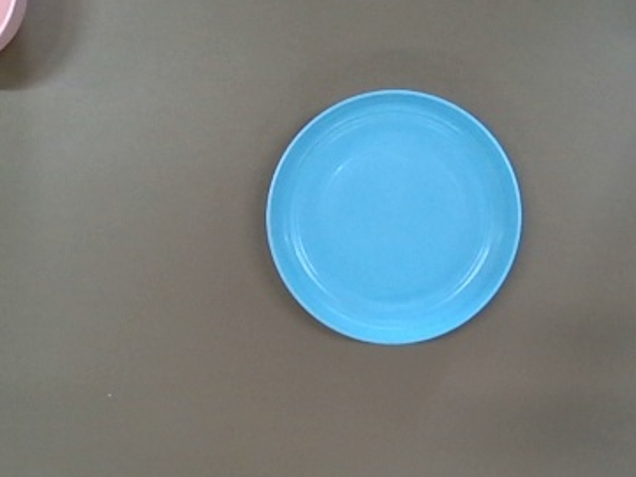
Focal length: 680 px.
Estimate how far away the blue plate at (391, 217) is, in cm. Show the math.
Actual span: about 19.9 cm
Opposite edges: (323, 323), (464, 112)
Span in pixels = sqrt((464 - 323)^2 + (323 - 112)^2) = 254 px
Depth = focal length * actual span / span in pixels = 680 * 19.9 / 254 = 53.3 cm
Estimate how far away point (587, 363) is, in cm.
56.9
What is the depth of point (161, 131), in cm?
54.9
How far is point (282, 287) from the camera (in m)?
0.56
